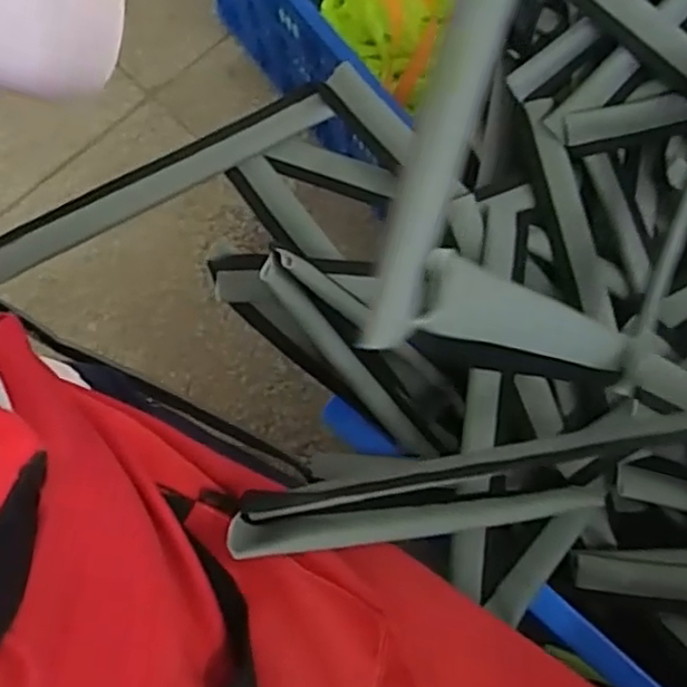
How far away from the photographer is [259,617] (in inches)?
14.05

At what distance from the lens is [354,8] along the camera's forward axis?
1.092 metres

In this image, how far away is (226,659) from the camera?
32.3 centimetres

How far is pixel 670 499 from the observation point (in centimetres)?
52.7

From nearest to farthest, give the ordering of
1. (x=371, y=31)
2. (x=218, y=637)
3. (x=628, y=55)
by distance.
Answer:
(x=218, y=637) < (x=628, y=55) < (x=371, y=31)

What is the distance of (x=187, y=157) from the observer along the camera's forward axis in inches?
21.43

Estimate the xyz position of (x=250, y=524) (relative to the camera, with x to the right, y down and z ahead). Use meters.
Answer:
(-0.046, 0.089, 0.363)

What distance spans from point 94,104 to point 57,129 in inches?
2.84

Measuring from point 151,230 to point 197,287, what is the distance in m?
0.118

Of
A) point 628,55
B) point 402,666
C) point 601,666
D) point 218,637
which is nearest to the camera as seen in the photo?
point 218,637

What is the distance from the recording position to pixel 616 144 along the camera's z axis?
0.564m

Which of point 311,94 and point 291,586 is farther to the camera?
point 311,94

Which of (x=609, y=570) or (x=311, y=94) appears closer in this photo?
(x=609, y=570)

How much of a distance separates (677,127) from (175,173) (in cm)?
39.0

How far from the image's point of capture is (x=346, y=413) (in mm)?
562

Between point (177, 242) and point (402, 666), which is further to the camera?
point (177, 242)

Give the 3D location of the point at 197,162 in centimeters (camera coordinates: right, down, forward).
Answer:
(-10.8, -13.6, 54.8)

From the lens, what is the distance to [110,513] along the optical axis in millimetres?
310

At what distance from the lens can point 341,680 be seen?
1.165 ft

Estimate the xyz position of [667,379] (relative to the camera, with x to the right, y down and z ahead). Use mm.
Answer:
(214, 24, 477)

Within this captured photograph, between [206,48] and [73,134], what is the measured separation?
258 millimetres

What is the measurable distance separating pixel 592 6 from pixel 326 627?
0.471 metres

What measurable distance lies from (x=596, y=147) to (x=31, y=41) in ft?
1.466
